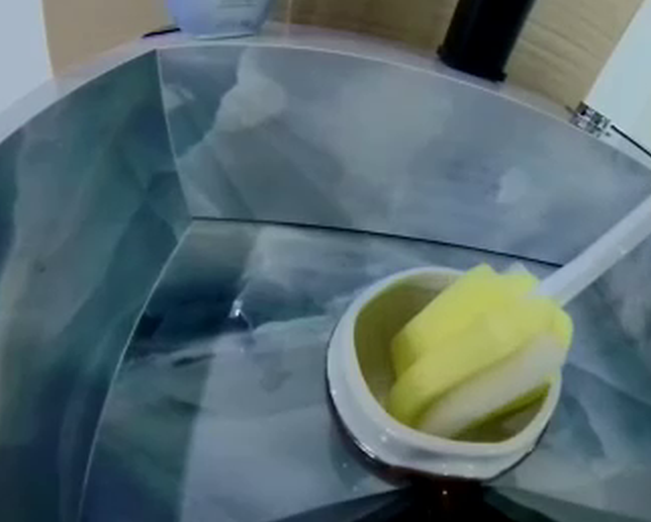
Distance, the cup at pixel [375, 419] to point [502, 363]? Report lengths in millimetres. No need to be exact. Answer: Approx. 50 millimetres
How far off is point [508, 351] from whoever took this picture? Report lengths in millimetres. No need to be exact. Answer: Approx. 89 millimetres
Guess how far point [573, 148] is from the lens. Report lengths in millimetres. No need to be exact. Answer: Approx. 176 millimetres
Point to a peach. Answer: Can't see any peach
